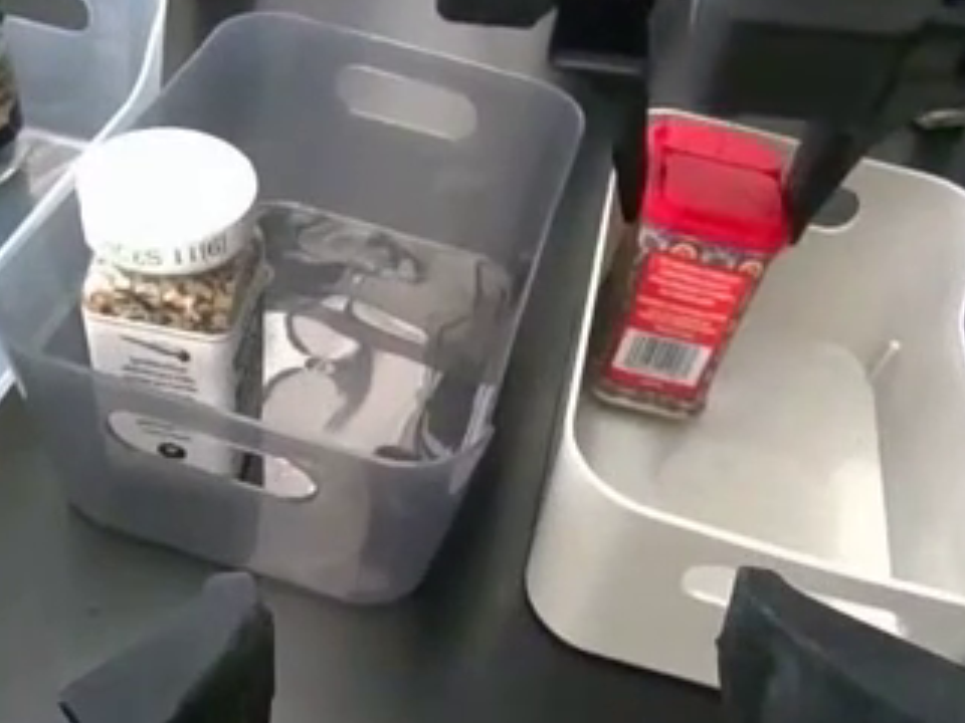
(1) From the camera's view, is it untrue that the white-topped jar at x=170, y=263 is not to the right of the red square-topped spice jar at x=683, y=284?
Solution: No.
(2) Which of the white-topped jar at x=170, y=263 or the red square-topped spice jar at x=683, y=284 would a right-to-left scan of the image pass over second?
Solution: The white-topped jar.
